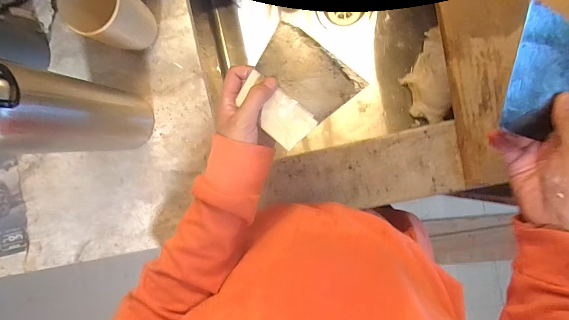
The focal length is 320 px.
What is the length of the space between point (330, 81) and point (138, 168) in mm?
328

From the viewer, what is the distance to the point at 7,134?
0.897ft

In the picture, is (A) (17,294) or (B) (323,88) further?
(A) (17,294)

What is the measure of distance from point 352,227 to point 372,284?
9.0cm

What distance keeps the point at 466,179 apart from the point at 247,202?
29.0cm

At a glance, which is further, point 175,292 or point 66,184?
point 66,184

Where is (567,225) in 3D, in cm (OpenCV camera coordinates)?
(23.2, 5.4, 26.0)

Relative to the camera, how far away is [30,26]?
492mm

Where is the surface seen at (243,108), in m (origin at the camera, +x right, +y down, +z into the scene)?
(-0.039, -0.049, 0.304)

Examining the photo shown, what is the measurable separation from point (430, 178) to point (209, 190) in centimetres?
29.4

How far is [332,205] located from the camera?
1.341ft

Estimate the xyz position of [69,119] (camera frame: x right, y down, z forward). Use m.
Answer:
(-0.222, -0.042, 0.328)

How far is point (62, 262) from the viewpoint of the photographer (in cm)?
51.2

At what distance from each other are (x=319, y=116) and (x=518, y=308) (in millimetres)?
258

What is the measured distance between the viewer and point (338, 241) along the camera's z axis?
344 millimetres

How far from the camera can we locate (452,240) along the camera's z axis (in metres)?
1.262

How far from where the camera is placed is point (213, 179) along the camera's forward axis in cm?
30.9

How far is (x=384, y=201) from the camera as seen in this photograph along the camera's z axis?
17.19 inches

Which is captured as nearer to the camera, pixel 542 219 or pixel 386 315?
pixel 386 315

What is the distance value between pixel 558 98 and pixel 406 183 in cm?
19.0

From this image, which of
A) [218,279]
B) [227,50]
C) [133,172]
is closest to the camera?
[218,279]

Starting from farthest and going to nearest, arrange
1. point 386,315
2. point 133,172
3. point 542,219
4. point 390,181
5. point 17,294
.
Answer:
point 17,294, point 133,172, point 390,181, point 542,219, point 386,315

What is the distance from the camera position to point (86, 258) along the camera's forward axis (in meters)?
0.506
